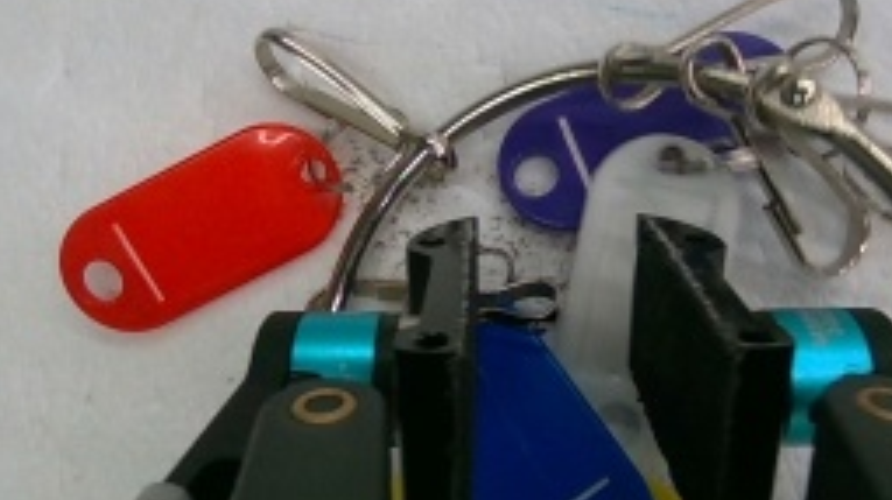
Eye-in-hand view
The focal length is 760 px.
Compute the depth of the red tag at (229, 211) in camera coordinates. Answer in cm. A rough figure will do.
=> roughly 12 cm
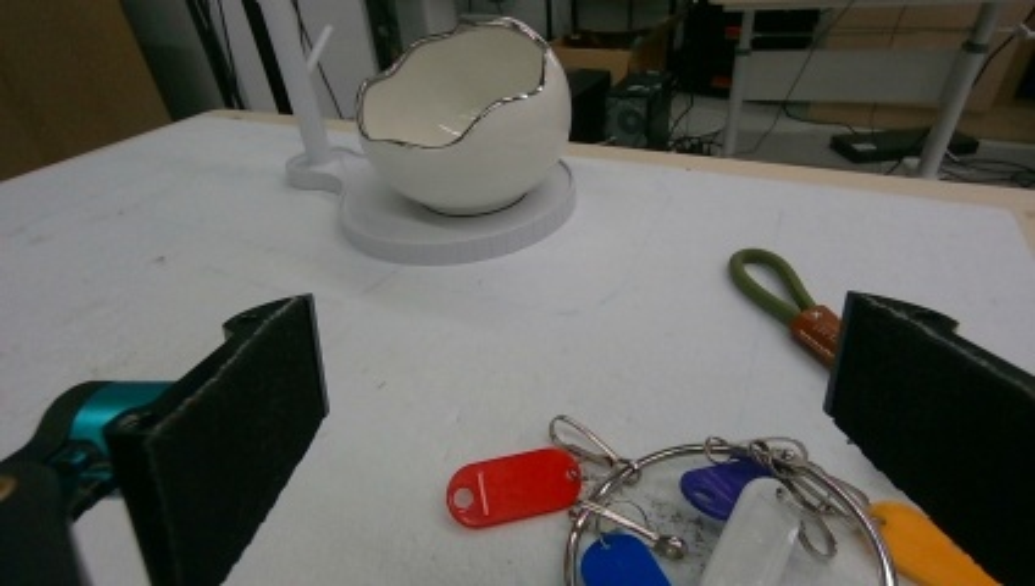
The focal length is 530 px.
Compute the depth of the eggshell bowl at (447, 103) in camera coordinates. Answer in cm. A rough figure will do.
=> roughly 38 cm
